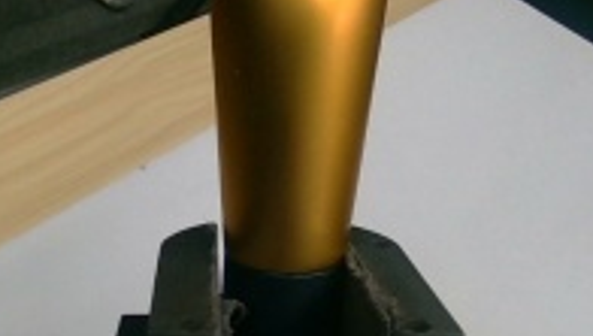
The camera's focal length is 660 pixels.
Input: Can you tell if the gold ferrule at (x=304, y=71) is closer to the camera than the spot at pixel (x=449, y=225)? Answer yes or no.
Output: Yes
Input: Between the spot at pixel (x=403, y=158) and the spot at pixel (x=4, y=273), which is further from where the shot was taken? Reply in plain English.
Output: The spot at pixel (x=403, y=158) is farther.
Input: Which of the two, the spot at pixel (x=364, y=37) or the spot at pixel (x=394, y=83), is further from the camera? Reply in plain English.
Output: The spot at pixel (x=394, y=83) is further away.
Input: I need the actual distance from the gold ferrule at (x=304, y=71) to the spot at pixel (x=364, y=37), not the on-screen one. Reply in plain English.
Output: Roughly 9 millimetres in a straight line.
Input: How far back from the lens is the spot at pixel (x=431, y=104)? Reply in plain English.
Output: Estimated at 441 millimetres.
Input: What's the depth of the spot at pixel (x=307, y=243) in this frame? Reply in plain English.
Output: Depth: 88 millimetres.
